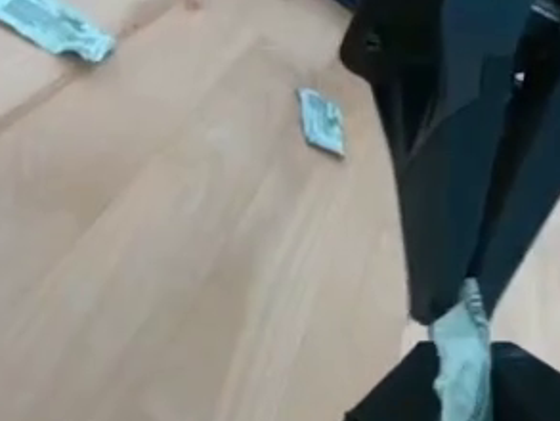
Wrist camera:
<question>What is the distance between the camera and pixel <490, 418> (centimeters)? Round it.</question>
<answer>10 centimeters</answer>
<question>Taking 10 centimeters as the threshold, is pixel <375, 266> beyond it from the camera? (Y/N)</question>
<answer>Y</answer>
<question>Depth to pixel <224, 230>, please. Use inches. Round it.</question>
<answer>11 inches</answer>
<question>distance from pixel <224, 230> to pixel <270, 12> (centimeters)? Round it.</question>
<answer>22 centimeters</answer>
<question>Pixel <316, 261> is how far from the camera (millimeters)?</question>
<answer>297 millimeters</answer>
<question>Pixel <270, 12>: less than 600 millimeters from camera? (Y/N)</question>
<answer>Y</answer>
